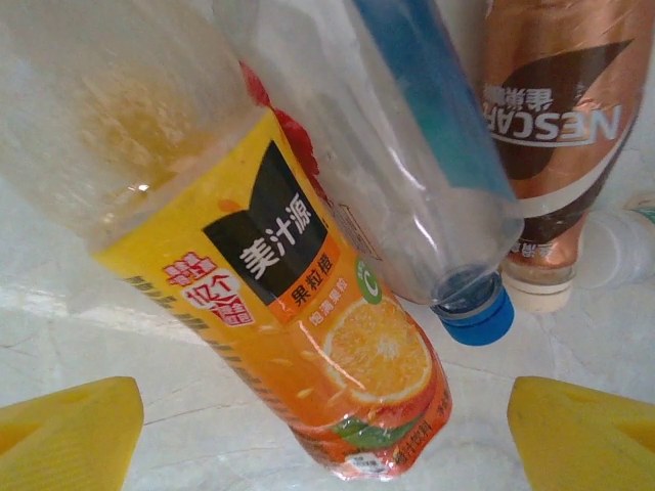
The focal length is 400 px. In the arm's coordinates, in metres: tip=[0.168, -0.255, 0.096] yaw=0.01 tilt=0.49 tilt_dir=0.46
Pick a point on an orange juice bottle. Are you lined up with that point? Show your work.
Orange juice bottle: pixel (307, 338)
Where the gripper would land: (293, 359)
Error right in the image ≈ 0.004 m
Error up in the image ≈ 0.006 m
Image right, in the arm's axes = (cos(yaw), sin(yaw)) = (cos(0.01), sin(0.01)) = (1.000, 0.010)
Image up, in the arm's axes = (-sin(yaw), cos(yaw)) = (-0.010, 1.000)
Move = error right × image right + error up × image up = 0.004 × (1.000, 0.010) + 0.006 × (-0.010, 1.000) = (0.004, 0.006) m
New position = tip + move = (0.168, -0.255) + (0.004, 0.006) = (0.172, -0.249) m
Distance to move = √(0.004² + 0.006²) = 0.007 m
Lined up (within 0.02 m)? 0.007 < 0.02, so yes
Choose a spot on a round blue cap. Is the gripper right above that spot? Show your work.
Round blue cap: pixel (476, 312)
Where the gripper would land: (293, 359)
Error right in the image ≈ 0.083 m
Error up in the image ≈ -0.008 m (measured parallel to the ground, though from here the point appears above the landing spot)
Image right, in the arm's axes = (cos(yaw), sin(yaw)) = (cos(0.01), sin(0.01)) = (1.000, 0.010)
Image up, in the arm's axes = (-sin(yaw), cos(yaw)) = (-0.010, 1.000)
Move = error right × image right + error up × image up = 0.083 × (1.000, 0.010) + (-0.008) × (-0.010, 1.000) = (0.083, -0.007) m
New position = tip + move = (0.168, -0.255) + (0.083, -0.007) = (0.251, -0.262) m
Distance to move = √(0.083² + (-0.007)²) = 0.083 m
Lined up (within 0.02 m)? 0.083 ≥ 0.02, so no
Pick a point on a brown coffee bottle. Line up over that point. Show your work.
Brown coffee bottle: pixel (553, 133)
Where the gripper would land: (293, 359)
Error right in the image ≈ 0.104 m
Error up in the image ≈ 0.061 m
Image right, in the arm's axes = (cos(yaw), sin(yaw)) = (cos(0.01), sin(0.01)) = (1.000, 0.010)
Image up, in the arm's axes = (-sin(yaw), cos(yaw)) = (-0.010, 1.000)
Move = error right × image right + error up × image up = 0.104 × (1.000, 0.010) + 0.061 × (-0.010, 1.000) = (0.103, 0.062) m
New position = tip + move = (0.168, -0.255) + (0.103, 0.062) = (0.271, -0.193) m
Distance to move = √(0.103² + 0.062²) = 0.120 m
Already lined up (within 0.02 m)? 0.120 ≥ 0.02, so no
